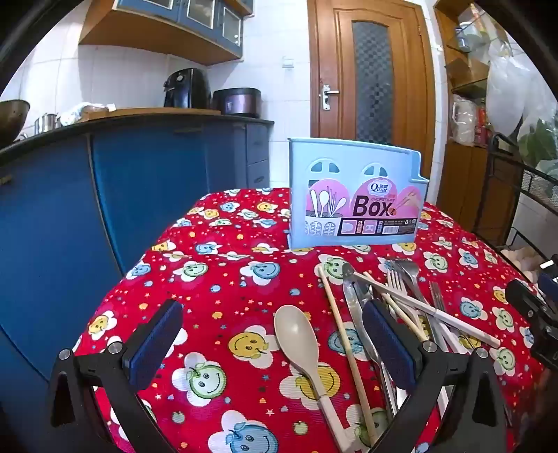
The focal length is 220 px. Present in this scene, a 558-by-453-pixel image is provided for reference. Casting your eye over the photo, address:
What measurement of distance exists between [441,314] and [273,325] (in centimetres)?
14.7

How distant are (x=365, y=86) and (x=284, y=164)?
811 mm

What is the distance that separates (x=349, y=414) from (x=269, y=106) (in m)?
1.579

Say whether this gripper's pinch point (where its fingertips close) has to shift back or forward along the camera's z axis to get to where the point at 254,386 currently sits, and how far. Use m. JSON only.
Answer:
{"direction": "back", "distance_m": 0.018}

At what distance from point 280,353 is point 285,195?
14.32 inches

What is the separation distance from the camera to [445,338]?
12.6 cm

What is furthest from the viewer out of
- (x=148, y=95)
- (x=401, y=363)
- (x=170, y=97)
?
(x=148, y=95)

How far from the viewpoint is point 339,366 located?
0.124m

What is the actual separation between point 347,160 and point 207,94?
102.5 centimetres

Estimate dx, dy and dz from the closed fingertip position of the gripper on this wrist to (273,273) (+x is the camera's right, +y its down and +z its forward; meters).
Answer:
(-0.001, -0.001, 0.077)

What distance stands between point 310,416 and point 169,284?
17.4 centimetres

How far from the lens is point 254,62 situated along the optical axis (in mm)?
1149

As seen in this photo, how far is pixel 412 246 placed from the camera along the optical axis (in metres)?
0.248

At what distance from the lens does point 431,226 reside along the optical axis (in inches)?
13.40

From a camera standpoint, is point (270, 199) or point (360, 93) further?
point (360, 93)

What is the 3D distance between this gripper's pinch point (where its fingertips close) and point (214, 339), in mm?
63

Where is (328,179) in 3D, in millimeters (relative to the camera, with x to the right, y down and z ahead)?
(59, -64, 224)

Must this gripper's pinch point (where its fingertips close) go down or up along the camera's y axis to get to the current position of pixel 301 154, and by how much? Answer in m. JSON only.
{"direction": "up", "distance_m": 0.125}

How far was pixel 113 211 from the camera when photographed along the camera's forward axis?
0.418 metres

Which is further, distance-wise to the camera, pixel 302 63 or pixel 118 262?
pixel 302 63

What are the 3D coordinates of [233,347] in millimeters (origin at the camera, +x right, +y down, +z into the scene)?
(-30, 79, 139)

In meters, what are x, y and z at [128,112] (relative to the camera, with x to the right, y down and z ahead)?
(-0.350, -0.303, 0.359)

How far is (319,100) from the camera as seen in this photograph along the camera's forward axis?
1162mm

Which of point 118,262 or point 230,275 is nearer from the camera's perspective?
point 230,275

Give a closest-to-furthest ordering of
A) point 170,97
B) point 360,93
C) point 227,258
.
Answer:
point 227,258 < point 170,97 < point 360,93

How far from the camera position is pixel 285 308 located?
16.4cm

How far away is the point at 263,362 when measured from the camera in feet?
0.424
